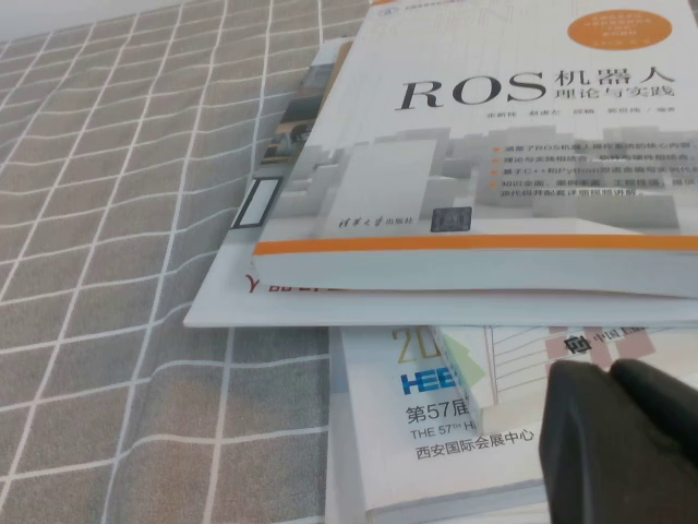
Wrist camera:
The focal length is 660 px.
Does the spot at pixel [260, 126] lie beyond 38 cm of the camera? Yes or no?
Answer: Yes.
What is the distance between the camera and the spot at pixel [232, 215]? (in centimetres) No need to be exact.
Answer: 39 cm.
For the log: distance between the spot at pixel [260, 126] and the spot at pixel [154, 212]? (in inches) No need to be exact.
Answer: 4 in.
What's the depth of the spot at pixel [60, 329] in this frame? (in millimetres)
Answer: 356 mm.
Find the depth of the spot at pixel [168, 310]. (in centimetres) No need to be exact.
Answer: 35 cm.
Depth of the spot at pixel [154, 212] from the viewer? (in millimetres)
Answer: 424 mm.
